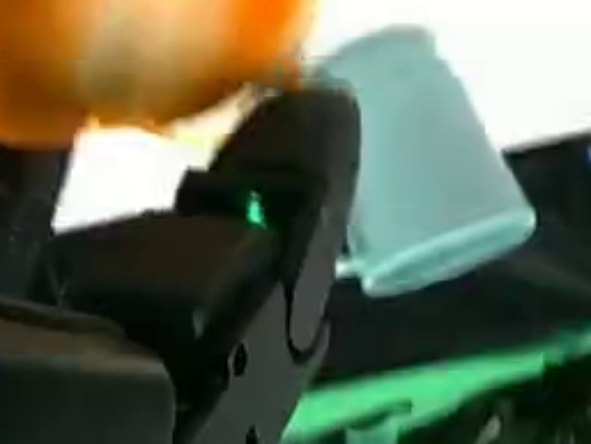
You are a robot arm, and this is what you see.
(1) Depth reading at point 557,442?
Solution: Around 150.3 in
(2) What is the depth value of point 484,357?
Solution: Around 36.3 in
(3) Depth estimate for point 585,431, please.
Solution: Around 147.0 in
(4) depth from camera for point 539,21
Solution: Around 17.3 in
